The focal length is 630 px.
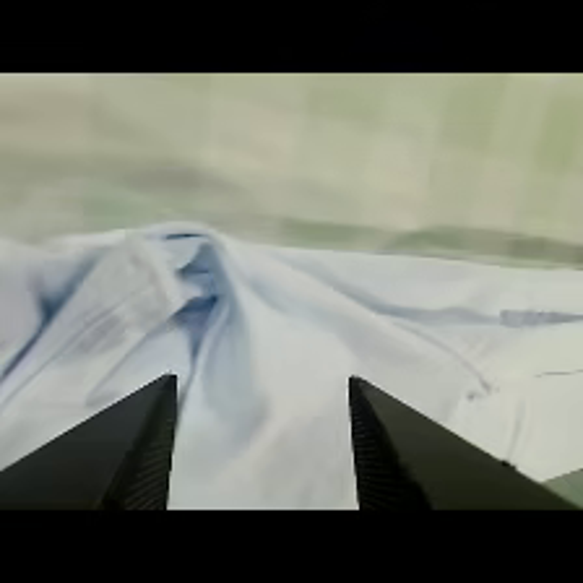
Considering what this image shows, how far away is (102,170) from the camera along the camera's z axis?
7.70 inches

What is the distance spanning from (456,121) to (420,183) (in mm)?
33

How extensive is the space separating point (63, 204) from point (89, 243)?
0.050 ft

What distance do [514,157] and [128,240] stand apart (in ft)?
0.671

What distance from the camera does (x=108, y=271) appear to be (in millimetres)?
208

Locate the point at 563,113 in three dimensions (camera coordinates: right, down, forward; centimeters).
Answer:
(15.1, -9.8, 32.3)

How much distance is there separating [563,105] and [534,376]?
0.560 feet

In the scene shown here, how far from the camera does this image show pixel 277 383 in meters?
0.271

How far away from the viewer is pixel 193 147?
0.682ft

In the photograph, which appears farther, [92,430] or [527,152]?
[527,152]

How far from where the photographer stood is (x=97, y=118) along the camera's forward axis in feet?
0.610

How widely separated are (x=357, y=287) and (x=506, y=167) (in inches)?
4.09

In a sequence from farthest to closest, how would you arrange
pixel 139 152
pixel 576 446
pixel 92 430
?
pixel 576 446 → pixel 139 152 → pixel 92 430

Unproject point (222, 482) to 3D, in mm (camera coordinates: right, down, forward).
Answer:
(-22, 80, 276)

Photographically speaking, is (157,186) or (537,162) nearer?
(157,186)

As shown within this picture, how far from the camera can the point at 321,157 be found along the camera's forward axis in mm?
245

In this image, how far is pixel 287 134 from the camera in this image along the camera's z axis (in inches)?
9.14

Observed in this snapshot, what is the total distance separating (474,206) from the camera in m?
0.309

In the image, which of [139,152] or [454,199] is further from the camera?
[454,199]

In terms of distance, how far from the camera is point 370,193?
26.6cm

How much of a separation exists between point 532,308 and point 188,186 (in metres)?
0.245

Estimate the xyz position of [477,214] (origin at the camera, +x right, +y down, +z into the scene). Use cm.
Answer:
(10.3, -4.3, 31.2)

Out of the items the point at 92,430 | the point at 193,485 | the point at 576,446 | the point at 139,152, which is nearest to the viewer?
the point at 92,430
